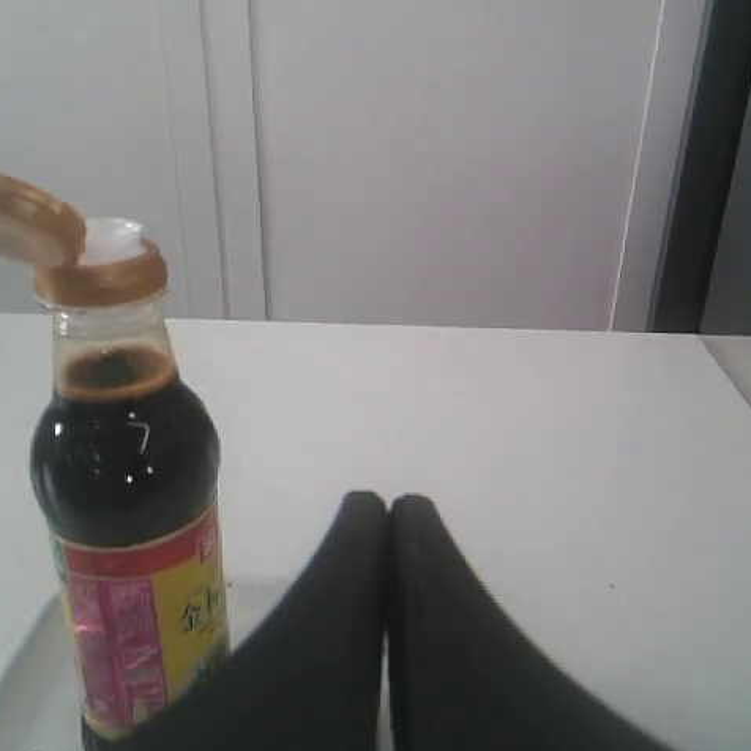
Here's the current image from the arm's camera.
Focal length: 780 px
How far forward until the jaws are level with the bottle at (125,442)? 13 centimetres
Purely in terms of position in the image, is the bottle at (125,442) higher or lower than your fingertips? higher
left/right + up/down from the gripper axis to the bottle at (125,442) 9 centimetres to the left, then 5 centimetres down
